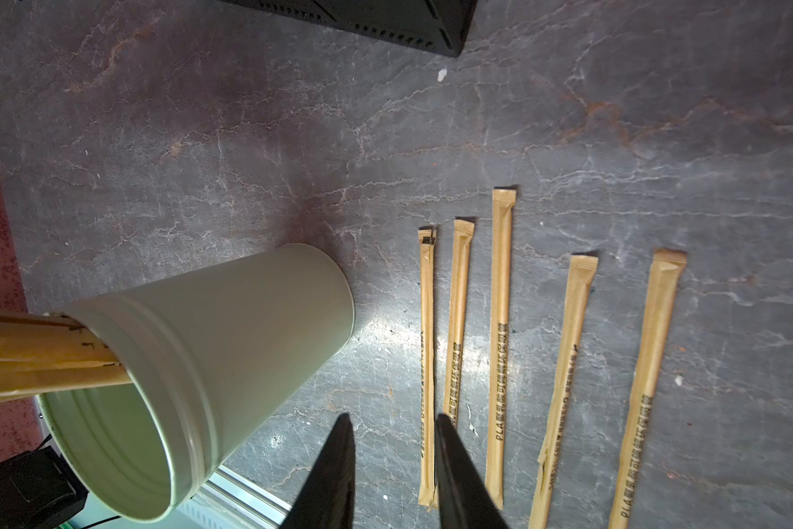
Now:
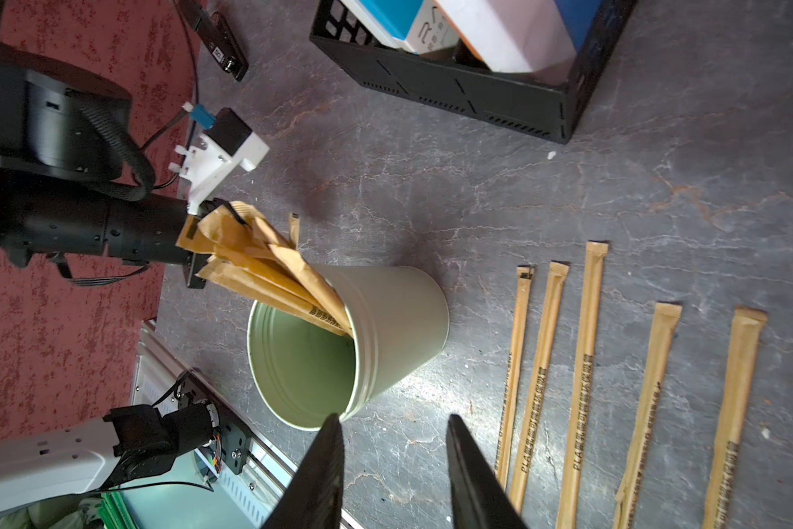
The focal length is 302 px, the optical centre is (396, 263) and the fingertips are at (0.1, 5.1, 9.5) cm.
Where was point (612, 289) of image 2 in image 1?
[524, 244]
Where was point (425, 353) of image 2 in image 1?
[328, 349]
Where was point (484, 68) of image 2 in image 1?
out of view
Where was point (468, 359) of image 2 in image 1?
[380, 341]
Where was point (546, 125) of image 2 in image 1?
[422, 31]
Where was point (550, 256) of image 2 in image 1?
[453, 211]
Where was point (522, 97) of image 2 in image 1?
out of view
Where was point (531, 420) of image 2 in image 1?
[451, 398]
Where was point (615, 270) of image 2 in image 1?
[526, 222]
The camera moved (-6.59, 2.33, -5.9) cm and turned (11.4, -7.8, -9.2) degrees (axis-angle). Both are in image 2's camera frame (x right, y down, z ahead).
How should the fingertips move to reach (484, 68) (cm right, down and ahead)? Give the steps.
Match in image 1: out of view, so can't triangulate
Estimated depth ≈ 22.9 cm
Right of the camera ≈ 6.7 cm
Down from the camera ≈ -13.8 cm
Offset = (right, down, depth) - fingertips = (6.7, -13.8, 22.9) - (0.1, 5.1, 9.5) = (6.6, -18.9, 13.4) cm
Between the fingers? no
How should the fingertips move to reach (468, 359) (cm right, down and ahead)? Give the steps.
Match in image 1: (380, 341)
Lens distortion: small
Corrected for the turn = (380, 341) rotated by (-11.4, 7.8, 9.2) degrees = (403, 409)
Parallax in x = 403 - 468 = -65 px
Pixels from centre = 403 - 396 = 7 px
Depth = (focal length * move right - pixels from centre * move ahead) / parallax = (302 * (-6.59) - 7 * (-5.9)) / (-65) = (-1990.18 - (-41.3)) / (-65) = -1948.88 / (-65) = 30.0 cm
Right of the camera ≈ 7.2 cm
Down from the camera ≈ 8.9 cm
Offset = (right, down, depth) - fingertips = (7.2, 8.9, 30.0) - (0.1, 5.1, 9.5) = (7.1, 3.8, 20.5) cm
Between the fingers? no
